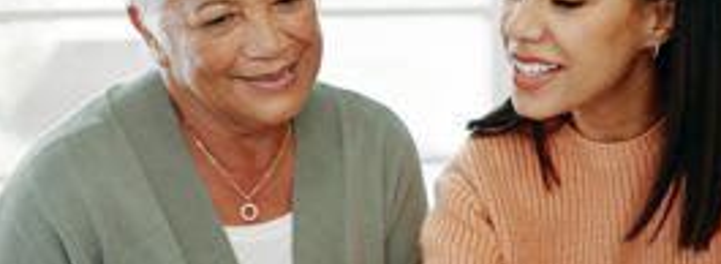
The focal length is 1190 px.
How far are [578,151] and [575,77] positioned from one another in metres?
0.14

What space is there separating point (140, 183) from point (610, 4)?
538 mm

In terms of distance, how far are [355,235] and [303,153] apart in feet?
0.38

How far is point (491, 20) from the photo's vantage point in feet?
7.36

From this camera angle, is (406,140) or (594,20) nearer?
(594,20)

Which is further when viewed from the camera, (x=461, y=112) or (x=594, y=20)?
(x=461, y=112)

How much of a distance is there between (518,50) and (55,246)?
53 cm

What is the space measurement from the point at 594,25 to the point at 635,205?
22 centimetres

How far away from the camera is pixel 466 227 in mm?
1332

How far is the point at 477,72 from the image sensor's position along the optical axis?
2284 millimetres

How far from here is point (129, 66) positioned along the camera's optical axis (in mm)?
2119

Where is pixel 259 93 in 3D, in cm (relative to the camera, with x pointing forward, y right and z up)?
(130, -11, 4)

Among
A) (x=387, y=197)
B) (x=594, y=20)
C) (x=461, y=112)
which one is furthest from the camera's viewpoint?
(x=461, y=112)

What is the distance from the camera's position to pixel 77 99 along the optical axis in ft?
6.90

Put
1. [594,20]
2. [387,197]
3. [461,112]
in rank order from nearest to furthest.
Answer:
[594,20], [387,197], [461,112]

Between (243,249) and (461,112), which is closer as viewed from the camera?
(243,249)

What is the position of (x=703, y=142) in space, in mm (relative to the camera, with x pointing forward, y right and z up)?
(1246, 363, -11)

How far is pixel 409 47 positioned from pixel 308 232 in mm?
920

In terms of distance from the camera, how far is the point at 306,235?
1376 millimetres

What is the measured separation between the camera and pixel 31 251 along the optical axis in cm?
128

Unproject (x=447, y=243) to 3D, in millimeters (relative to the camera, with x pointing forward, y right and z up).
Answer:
(1310, 96, -123)

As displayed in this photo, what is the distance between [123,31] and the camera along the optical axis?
2107 mm

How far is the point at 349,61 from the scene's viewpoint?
7.25ft
